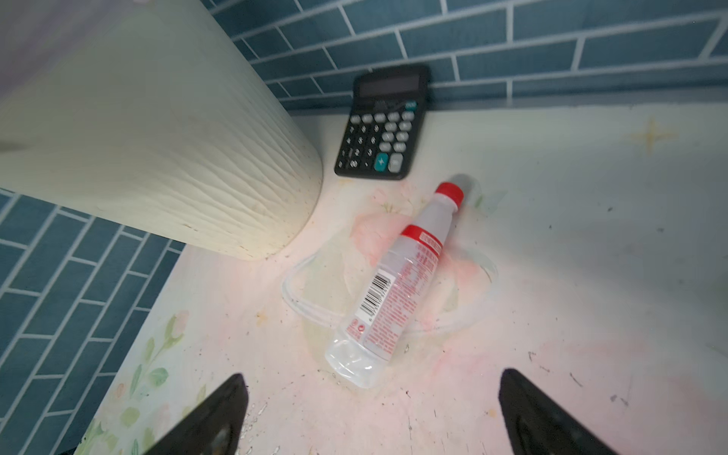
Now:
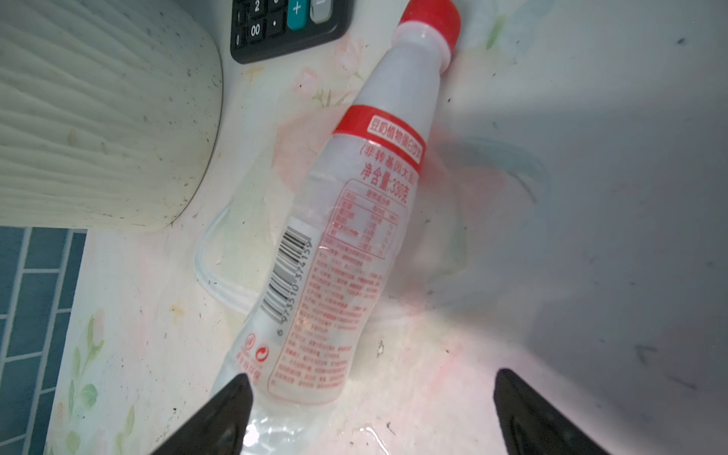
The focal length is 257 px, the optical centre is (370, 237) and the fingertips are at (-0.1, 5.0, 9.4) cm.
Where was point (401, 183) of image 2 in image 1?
[431, 262]
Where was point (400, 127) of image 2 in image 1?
[433, 239]
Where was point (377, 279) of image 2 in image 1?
[415, 304]
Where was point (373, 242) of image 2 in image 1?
[416, 286]
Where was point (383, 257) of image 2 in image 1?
[419, 294]
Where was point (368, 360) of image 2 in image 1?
[398, 355]
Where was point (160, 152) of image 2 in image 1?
[285, 217]
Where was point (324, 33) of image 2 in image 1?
[393, 177]
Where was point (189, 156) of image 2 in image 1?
[296, 221]
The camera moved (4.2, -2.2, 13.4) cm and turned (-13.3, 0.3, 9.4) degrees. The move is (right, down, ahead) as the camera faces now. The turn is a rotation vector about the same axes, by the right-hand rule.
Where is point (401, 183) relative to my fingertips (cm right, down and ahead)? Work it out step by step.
Match in image 1: (431, 262)
Lens distortion: small
With the camera's turn undone = (431, 262) rotated by (13.3, -0.3, -9.4) degrees = (428, 192)
Shift in x = 428 - 401 = 27 px
Pixels from centre = 428 - 370 = 58 px
Depth = (focal length * move right - pixels from centre * move ahead) / shift = (257 * 4.2 - 58 * 13.4) / 27 = (1079.4 - 777.2) / 27 = 302.2 / 27 = 11.2 cm
Right of the camera ≈ 1.4 cm
Down from the camera ≈ -2.2 cm
Offset = (right, down, depth) - fingertips = (1.4, -2.2, 11.2) - (-0.1, 5.0, 9.4) = (1.5, -7.2, 1.8) cm
Would closing now pinch that exact spot? no
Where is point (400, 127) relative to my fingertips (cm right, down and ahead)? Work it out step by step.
Match in image 1: (433, 239)
Lens distortion: small, but non-square pixels can throw off triangulation
Depth by eye ≈ 10.9 cm
Right of the camera ≈ 1.3 cm
Down from the camera ≈ -4.4 cm
Offset = (right, down, depth) - fingertips = (1.3, -4.4, 10.9) - (-0.1, 5.0, 9.4) = (1.4, -9.4, 1.5) cm
Would closing now pinch that exact spot? no
